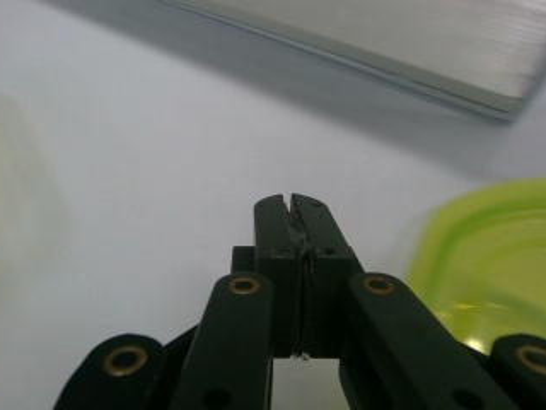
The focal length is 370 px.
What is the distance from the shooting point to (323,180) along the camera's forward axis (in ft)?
0.622

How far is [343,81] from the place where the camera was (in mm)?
220

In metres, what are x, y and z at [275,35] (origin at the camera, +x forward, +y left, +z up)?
(0.237, -0.001, 0.109)

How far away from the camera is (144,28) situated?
0.265 metres

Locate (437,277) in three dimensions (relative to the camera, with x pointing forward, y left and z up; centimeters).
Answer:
(15.6, -6.8, -3.0)

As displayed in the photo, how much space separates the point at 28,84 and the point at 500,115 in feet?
0.967

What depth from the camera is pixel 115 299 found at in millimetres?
170

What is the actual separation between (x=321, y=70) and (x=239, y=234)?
0.115 meters

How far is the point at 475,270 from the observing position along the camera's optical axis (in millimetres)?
155

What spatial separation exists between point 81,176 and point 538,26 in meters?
0.265

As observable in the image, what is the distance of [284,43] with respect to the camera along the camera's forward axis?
23.7 cm

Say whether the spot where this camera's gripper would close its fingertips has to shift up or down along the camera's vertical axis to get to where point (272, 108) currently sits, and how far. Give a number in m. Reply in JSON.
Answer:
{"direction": "up", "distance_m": 0.062}

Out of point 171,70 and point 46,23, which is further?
point 46,23

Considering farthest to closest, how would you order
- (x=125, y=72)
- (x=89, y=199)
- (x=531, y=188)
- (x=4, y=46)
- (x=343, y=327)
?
(x=4, y=46), (x=125, y=72), (x=89, y=199), (x=531, y=188), (x=343, y=327)

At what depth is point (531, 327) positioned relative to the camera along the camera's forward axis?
134mm

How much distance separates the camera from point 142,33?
10.35 inches

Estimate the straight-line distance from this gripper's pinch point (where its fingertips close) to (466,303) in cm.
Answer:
8.5

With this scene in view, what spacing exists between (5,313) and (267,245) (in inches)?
6.40

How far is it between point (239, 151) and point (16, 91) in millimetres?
174

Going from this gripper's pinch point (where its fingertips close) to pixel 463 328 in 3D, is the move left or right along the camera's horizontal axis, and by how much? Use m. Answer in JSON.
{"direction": "right", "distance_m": 0.066}

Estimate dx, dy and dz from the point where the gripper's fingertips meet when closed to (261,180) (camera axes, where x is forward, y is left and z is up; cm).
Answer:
(8.1, 0.9, 1.9)

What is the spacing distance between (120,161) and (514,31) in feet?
0.749

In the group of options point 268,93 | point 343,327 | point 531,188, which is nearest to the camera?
point 343,327

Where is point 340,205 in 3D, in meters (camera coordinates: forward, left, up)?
(0.182, -0.032, 0.000)

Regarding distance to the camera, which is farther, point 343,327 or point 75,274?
point 75,274

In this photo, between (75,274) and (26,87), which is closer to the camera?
(75,274)

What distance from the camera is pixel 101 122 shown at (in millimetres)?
225
